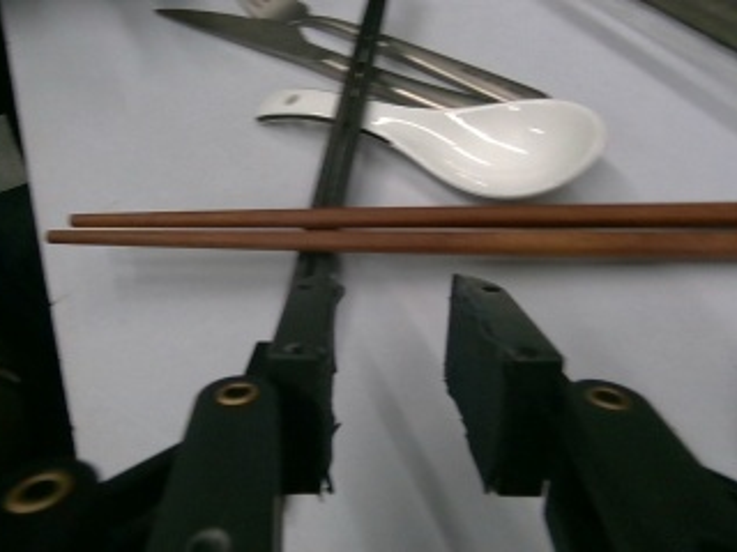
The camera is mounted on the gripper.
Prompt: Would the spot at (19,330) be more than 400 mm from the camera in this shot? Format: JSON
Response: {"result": false}

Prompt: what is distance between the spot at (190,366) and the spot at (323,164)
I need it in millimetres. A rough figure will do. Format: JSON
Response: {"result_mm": 80}

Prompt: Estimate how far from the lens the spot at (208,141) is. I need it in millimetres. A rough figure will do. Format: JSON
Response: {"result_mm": 208}

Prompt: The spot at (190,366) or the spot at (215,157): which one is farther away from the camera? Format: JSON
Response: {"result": "spot at (215,157)"}

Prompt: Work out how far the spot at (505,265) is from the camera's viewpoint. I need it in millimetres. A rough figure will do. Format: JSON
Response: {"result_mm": 159}

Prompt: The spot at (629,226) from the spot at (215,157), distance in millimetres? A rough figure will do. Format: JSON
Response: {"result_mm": 153}

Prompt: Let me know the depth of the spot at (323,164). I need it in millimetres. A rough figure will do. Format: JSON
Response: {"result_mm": 171}

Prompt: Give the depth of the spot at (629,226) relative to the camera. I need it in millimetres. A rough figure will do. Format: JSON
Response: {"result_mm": 151}

